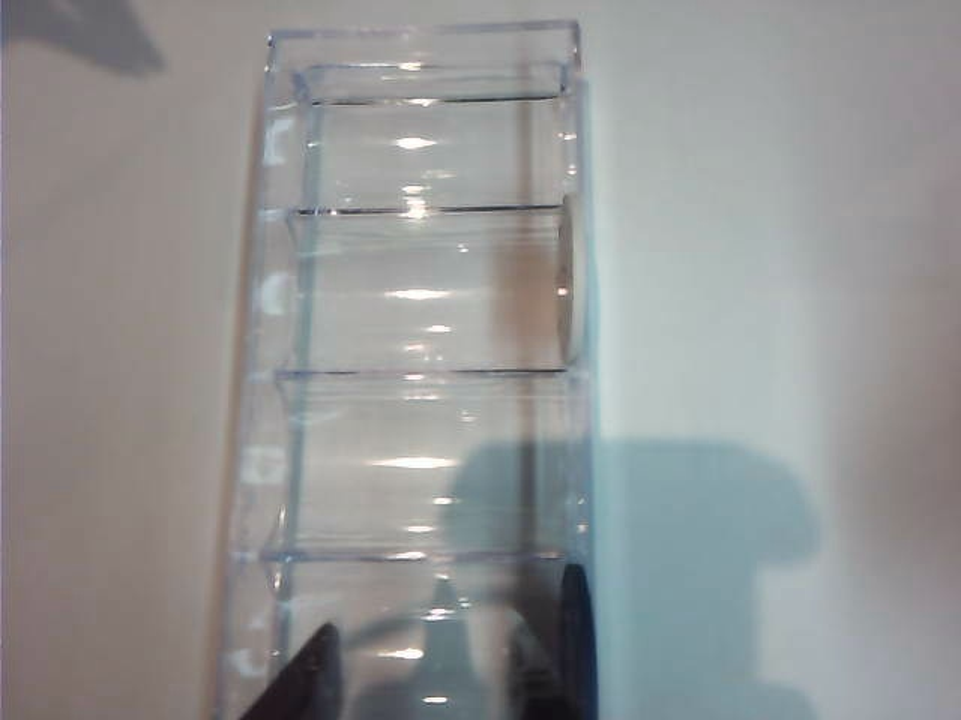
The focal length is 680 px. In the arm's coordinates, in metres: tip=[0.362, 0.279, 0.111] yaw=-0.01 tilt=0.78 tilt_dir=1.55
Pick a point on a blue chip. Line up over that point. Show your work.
Blue chip: pixel (574, 647)
Spot straight below the gripper: (451, 581)
Gap right in the image ≈ 0.026 m
Gap up in the image ≈ -0.011 m
Image right, in the arm's axes = (cos(yaw), sin(yaw)) = (cos(-0.01), sin(-0.01)) = (1.000, -0.010)
Image up, in the arm's axes = (-sin(yaw), cos(yaw)) = (0.010, 1.000)
Move = gap right × image right + gap up × image up = 0.026 × (1.000, -0.010) + (-0.011) × (0.010, 1.000) = (0.026, -0.011) m
New position = tip + move = (0.362, 0.279) + (0.026, -0.011) = (0.388, 0.268) m
Length of the move = √(0.026² + (-0.011)²) = 0.028 m
Lined up already (within 0.02 m)? 0.028 ≥ 0.02, so no
